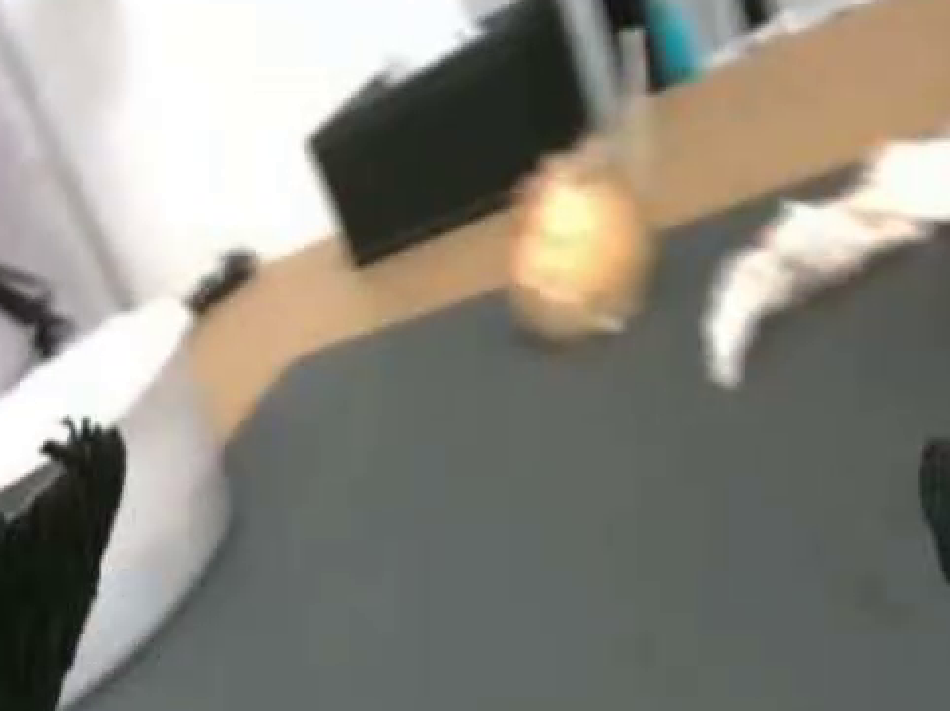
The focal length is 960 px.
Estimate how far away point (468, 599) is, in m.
0.404
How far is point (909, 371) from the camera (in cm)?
36.4
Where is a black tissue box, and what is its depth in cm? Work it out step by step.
Location: (422, 152)
Edges: (334, 202), (574, 64)
Apparent size = sqrt((574 - 334)**2 + (202 - 64)**2) = 277 px
Actual size ~ 21.4 cm
Depth = focal length * actual size / apparent size = 960 * 21.4 / 277 = 74.2 cm
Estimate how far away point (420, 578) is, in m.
0.436
